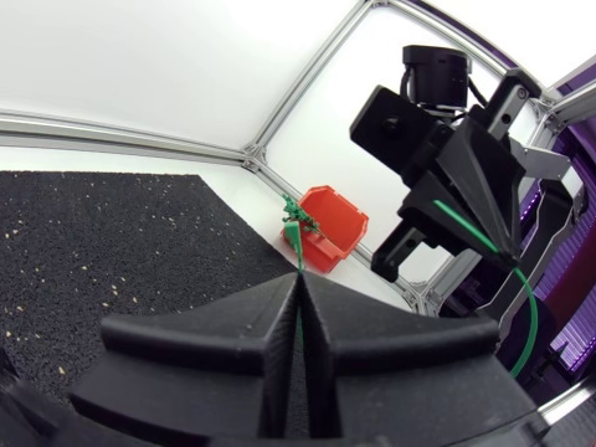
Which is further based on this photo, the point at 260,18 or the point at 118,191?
the point at 260,18

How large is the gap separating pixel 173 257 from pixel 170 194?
15.1 cm

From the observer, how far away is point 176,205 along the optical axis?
1.334ft

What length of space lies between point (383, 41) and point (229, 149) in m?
0.602

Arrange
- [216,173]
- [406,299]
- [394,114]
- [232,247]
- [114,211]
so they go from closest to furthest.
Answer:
1. [394,114]
2. [114,211]
3. [232,247]
4. [216,173]
5. [406,299]

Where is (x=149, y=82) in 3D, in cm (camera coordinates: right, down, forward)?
(-27.9, -25.8, 42.6)

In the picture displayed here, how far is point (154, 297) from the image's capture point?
0.796ft

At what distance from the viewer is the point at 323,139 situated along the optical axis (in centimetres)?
84.5

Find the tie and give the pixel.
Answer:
(533, 318)

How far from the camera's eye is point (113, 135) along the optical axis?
0.392 meters

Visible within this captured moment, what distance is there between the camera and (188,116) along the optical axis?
1.905ft

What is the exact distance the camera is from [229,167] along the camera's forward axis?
78.7 centimetres

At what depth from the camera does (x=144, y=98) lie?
44.3 cm

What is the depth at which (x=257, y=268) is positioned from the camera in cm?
41.7

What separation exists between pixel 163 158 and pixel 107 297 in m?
0.415

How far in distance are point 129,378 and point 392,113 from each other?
0.180 m

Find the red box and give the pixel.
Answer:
(333, 230)

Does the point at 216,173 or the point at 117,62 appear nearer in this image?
the point at 117,62

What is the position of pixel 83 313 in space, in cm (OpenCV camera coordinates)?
(-17.2, 7.7, 17.1)
